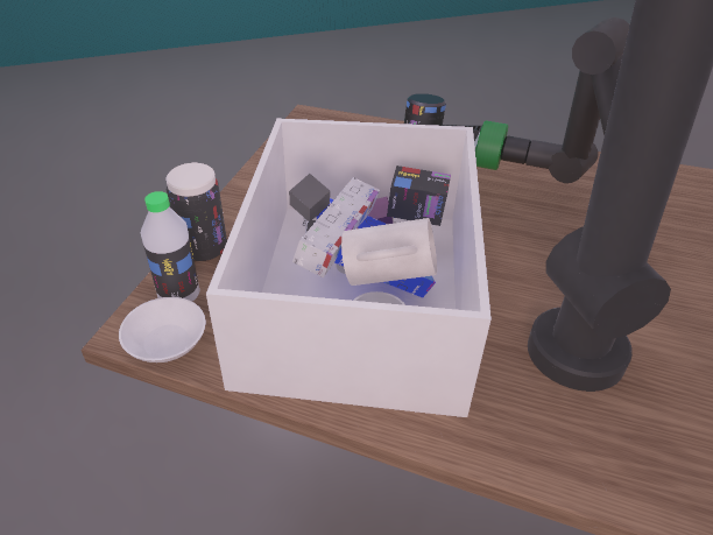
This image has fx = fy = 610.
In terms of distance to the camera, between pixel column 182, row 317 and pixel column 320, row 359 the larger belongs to pixel column 182, row 317.
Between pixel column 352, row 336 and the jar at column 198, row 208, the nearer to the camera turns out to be pixel column 352, row 336.
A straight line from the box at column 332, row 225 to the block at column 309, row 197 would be 6 cm long.
